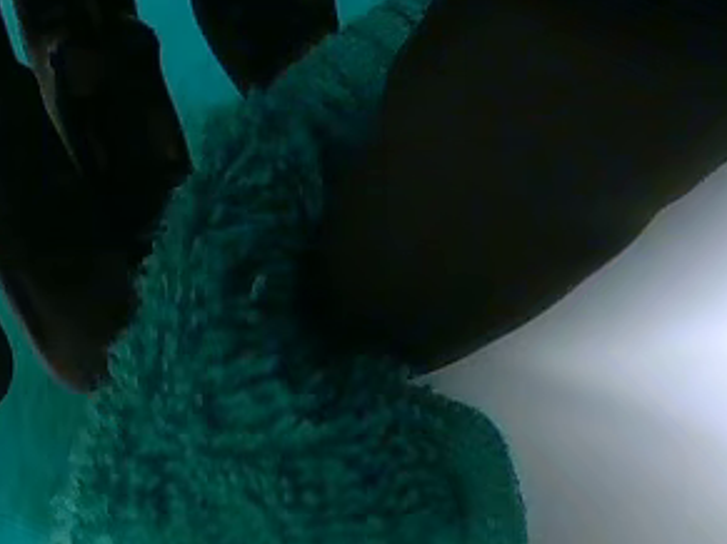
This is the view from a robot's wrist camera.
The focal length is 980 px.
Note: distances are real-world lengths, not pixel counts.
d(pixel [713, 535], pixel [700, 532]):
2mm
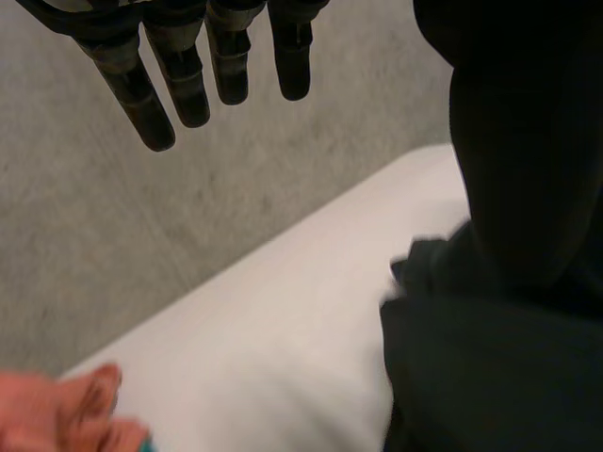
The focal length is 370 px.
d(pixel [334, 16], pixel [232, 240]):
543mm
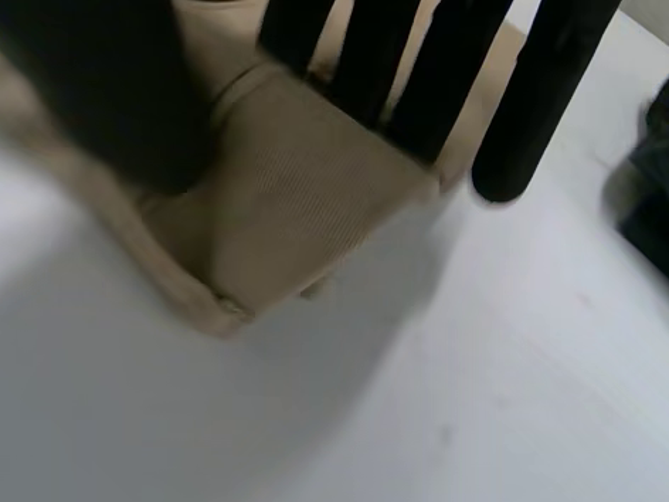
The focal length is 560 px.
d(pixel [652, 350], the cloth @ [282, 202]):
177mm
